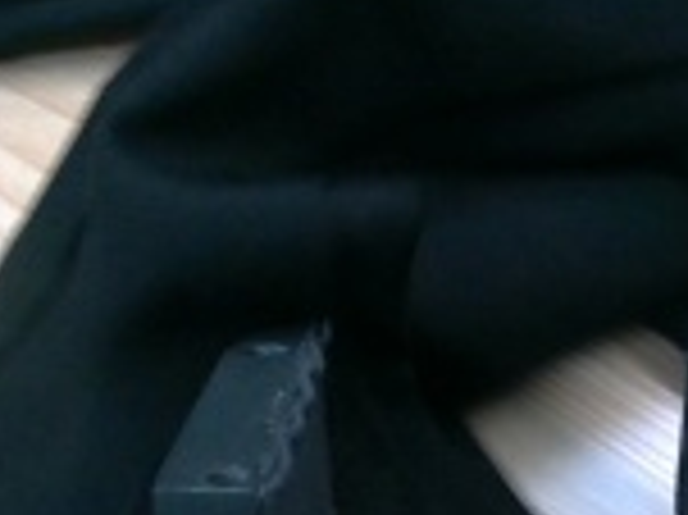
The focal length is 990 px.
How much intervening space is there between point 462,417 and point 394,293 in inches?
0.87

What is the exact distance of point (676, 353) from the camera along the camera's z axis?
0.439 ft

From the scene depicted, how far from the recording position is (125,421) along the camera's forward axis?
0.451 feet

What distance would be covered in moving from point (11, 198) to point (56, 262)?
0.99 inches

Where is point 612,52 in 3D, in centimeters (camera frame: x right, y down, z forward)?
(3.8, -2.9, 14.1)

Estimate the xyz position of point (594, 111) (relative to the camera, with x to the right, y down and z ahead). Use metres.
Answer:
(0.037, -0.021, 0.146)

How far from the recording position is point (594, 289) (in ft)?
0.45

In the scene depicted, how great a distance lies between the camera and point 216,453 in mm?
77

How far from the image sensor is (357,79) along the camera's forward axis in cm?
14.9

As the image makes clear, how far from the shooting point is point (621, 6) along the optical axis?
0.14 meters

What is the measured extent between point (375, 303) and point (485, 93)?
3.8 centimetres

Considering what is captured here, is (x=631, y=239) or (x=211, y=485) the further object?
(x=631, y=239)

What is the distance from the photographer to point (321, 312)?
0.422ft

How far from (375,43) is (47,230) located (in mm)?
70

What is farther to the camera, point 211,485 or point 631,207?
point 631,207

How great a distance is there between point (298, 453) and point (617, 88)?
0.282 feet

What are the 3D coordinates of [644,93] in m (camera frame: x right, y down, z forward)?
(0.044, -0.024, 0.144)

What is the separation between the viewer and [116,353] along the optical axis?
0.14 m

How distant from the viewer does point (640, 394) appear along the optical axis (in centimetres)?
13.0

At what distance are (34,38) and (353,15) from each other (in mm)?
92
